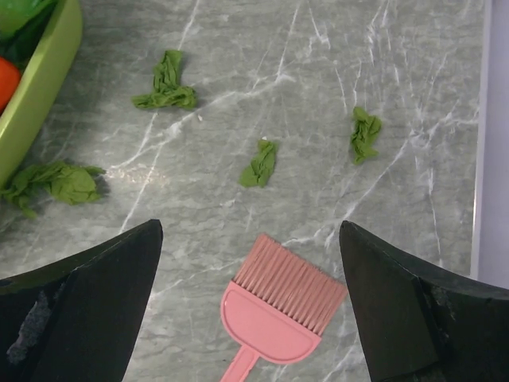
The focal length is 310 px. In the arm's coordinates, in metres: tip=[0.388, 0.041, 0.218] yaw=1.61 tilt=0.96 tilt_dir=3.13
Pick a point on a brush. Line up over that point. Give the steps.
Brush: pixel (280, 302)
Going straight down, the gripper lands at: (245, 220)
Gap right in the image ~ 0.040 m
Gap up in the image ~ -0.093 m
Image right, in the arm's axes = (cos(yaw), sin(yaw)) = (cos(1.61), sin(1.61)) = (-0.039, 0.999)
Image up, in the arm's axes = (-sin(yaw), cos(yaw)) = (-0.999, -0.039)
Move = gap right * image right + gap up * image up = 0.040 * (-0.039, 0.999) + (-0.093) * (-0.999, -0.039) = (0.091, 0.044) m
Goal = tip + move = (0.388, 0.041) + (0.091, 0.044) = (0.479, 0.085) m
Length of the move = sqrt(0.091**2 + 0.044**2) = 0.101 m
Already lined up (within 0.02 m)? 0.101 >= 0.02, so no
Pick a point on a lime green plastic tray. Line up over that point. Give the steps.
Lime green plastic tray: pixel (21, 119)
Going straight down, the gripper lands at: (245, 220)
Gap right in the image ~ -0.203 m
Gap up in the image ~ 0.091 m
Image right, in the arm's axes = (cos(yaw), sin(yaw)) = (cos(1.61), sin(1.61)) = (-0.039, 0.999)
Image up, in the arm's axes = (-sin(yaw), cos(yaw)) = (-0.999, -0.039)
Move = gap right * image right + gap up * image up = -0.203 * (-0.039, 0.999) + 0.091 * (-0.999, -0.039) = (-0.083, -0.206) m
Goal = tip + move = (0.388, 0.041) + (-0.083, -0.206) = (0.305, -0.165) m
Length of the move = sqrt((-0.083)**2 + (-0.206)**2) = 0.222 m
Already lined up (within 0.02 m)? 0.222 >= 0.02, so no
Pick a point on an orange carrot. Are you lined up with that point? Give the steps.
Orange carrot: pixel (14, 73)
Going straight down, the gripper lands at: (245, 220)
Gap right in the image ~ -0.194 m
Gap up in the image ~ 0.124 m
Image right, in the arm's axes = (cos(yaw), sin(yaw)) = (cos(1.61), sin(1.61)) = (-0.039, 0.999)
Image up, in the arm's axes = (-sin(yaw), cos(yaw)) = (-0.999, -0.039)
Move = gap right * image right + gap up * image up = -0.194 * (-0.039, 0.999) + 0.124 * (-0.999, -0.039) = (-0.116, -0.199) m
Goal = tip + move = (0.388, 0.041) + (-0.116, -0.199) = (0.272, -0.158) m
Length of the move = sqrt((-0.116)**2 + (-0.199)**2) = 0.230 m
Lined up (within 0.02 m)? 0.230 >= 0.02, so no
